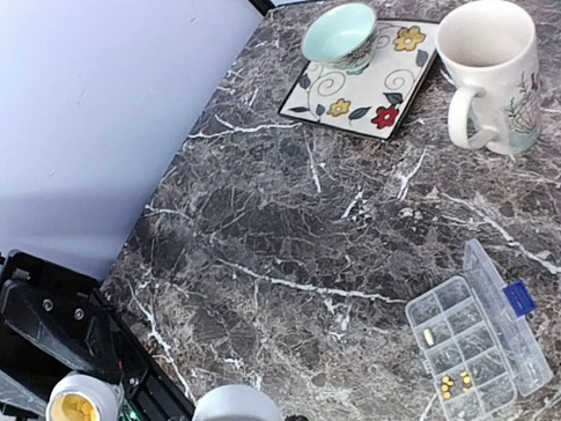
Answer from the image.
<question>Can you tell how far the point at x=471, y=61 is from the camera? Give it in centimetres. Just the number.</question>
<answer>33.2</answer>
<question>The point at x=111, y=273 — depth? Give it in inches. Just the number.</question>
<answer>28.0</answer>
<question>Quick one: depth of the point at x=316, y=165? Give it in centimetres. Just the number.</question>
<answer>52.7</answer>
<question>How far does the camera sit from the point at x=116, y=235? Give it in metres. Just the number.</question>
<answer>0.759</answer>
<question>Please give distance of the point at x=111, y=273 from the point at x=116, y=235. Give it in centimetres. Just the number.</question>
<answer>8.7</answer>
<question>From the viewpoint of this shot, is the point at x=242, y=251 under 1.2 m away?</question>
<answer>yes</answer>
